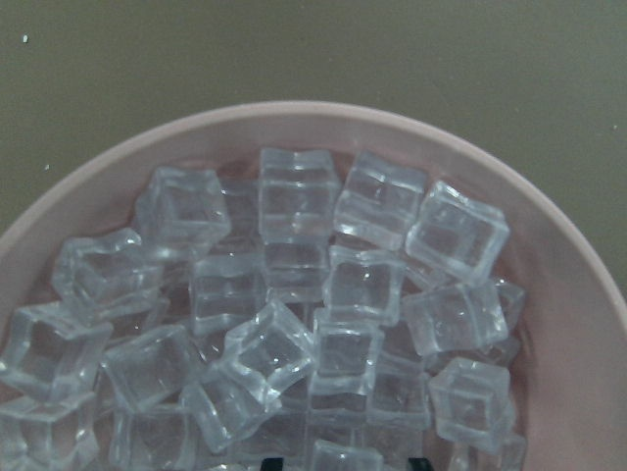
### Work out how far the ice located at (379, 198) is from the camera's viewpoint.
Looks like 142 mm.

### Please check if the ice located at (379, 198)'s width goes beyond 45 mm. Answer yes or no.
No.

